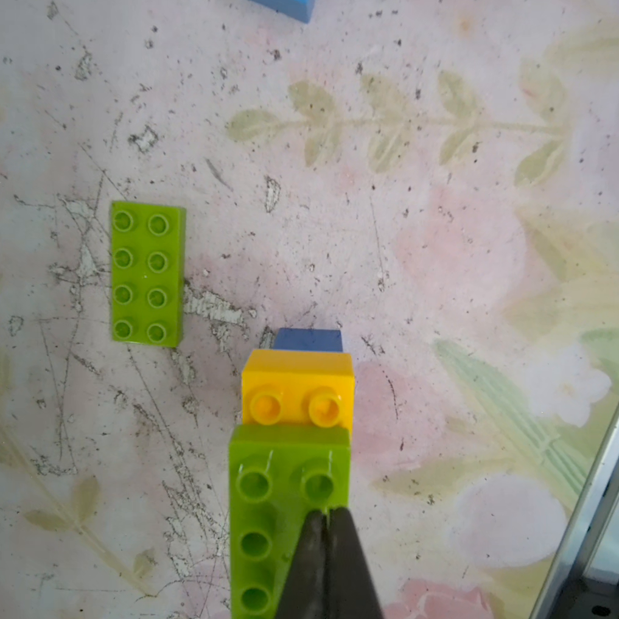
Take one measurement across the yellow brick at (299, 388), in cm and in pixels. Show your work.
Real size ≈ 3.1 cm
Edge pixels: (242, 385), (354, 392)
Apparent size = √((354 - 242)² + (392 - 385)²) = 112 px
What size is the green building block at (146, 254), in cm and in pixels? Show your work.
Real size ≈ 6.2 cm
Edge pixels: (144, 343), (148, 204)
Apparent size = √((148 - 144)² + (343 - 204)²) = 139 px
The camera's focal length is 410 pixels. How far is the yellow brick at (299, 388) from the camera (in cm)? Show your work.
Depth = focal length × real size / apparent size = 410 × 3.1 / 112 = 11.3 cm
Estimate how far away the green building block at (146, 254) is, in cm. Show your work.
Depth = focal length × real size / apparent size = 410 × 6.2 / 139 = 18.3 cm
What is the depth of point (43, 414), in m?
0.22
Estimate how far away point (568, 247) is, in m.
0.20
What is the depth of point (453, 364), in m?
0.21
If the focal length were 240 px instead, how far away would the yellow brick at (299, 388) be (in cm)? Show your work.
Depth = focal length × real size / apparent size = 240 × 3.1 / 112 = 6.6 cm
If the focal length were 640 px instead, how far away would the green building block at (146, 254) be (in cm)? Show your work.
Depth = focal length × real size / apparent size = 640 × 6.2 / 139 = 28.5 cm
